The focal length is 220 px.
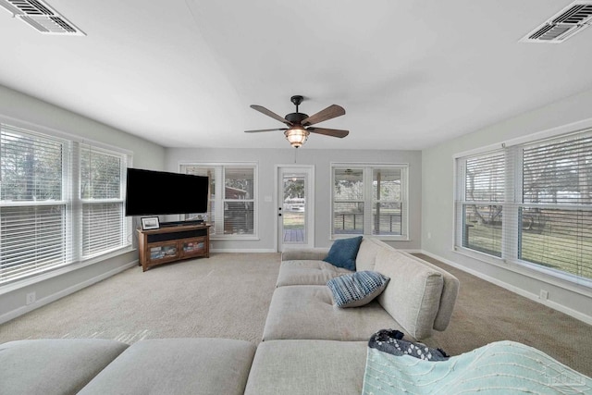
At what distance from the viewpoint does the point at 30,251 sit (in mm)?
2396

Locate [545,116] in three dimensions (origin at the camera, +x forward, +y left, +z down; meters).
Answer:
(2.54, -2.92, -0.95)

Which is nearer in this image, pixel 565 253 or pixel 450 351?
pixel 450 351

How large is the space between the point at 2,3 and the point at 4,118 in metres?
1.55

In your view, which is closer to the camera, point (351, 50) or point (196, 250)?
point (351, 50)

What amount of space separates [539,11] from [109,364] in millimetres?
2984

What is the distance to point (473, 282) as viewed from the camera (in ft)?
10.5

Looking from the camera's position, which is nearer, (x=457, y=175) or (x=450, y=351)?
(x=450, y=351)

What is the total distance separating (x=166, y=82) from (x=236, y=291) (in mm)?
2491

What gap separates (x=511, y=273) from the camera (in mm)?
2922

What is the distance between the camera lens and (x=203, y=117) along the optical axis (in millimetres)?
2979

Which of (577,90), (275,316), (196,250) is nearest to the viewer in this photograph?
(275,316)

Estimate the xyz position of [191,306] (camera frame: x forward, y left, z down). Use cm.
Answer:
(247, 118, 124)

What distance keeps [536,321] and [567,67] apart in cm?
238

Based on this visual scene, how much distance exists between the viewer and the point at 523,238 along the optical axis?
288 cm

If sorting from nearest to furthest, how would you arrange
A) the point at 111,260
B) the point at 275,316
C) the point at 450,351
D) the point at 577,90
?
the point at 275,316
the point at 450,351
the point at 577,90
the point at 111,260

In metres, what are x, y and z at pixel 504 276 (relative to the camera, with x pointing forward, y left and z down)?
(3.03, -2.91, 1.10)

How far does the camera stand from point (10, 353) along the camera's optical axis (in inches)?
42.0

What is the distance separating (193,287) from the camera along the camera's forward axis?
297 cm

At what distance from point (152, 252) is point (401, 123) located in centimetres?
448

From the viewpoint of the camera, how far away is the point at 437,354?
3.29 ft

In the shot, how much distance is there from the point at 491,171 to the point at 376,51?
302 centimetres

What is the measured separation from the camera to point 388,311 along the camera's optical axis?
1.52 metres
